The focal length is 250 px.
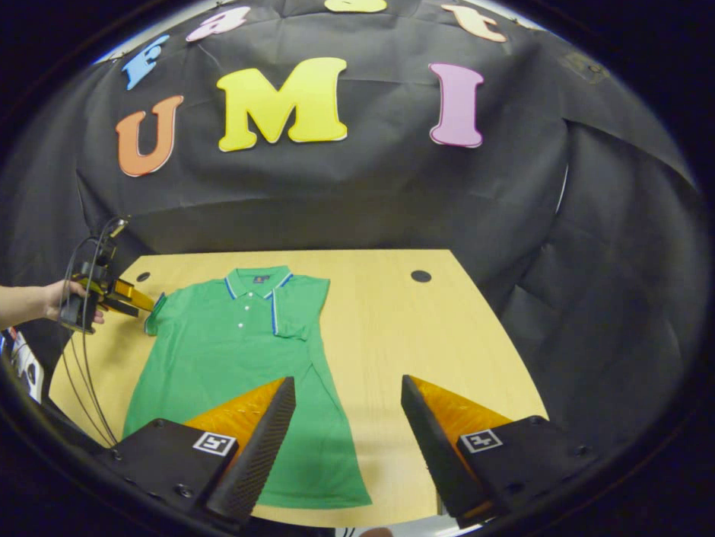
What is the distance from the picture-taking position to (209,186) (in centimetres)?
57.6

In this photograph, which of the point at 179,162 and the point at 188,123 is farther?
the point at 179,162

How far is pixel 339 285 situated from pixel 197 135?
0.632 meters

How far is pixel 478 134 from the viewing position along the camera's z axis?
50.2 cm

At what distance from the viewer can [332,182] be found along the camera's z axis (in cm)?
60.3

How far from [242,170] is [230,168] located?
36 millimetres

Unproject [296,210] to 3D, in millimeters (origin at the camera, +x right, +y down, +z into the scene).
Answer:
(-169, -184, 649)

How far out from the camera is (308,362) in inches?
14.65

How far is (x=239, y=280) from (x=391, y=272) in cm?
39.5

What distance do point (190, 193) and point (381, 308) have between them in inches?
25.92

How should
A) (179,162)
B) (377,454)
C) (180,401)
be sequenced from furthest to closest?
1. (179,162)
2. (180,401)
3. (377,454)

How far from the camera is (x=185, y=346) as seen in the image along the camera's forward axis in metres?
0.364

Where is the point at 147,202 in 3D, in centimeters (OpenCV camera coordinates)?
(-68.8, -25.7, 55.6)

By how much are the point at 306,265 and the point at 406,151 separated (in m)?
0.437

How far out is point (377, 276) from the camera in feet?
2.017

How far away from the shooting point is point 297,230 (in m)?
0.687

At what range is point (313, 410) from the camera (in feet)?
0.954

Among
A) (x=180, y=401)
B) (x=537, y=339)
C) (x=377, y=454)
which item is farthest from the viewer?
(x=537, y=339)

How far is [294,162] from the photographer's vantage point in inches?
22.22

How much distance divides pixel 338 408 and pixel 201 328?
0.330 meters

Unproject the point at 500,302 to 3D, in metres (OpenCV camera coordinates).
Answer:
(0.582, 0.148, 0.858)

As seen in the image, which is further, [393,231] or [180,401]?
[393,231]

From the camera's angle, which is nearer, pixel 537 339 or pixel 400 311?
pixel 400 311
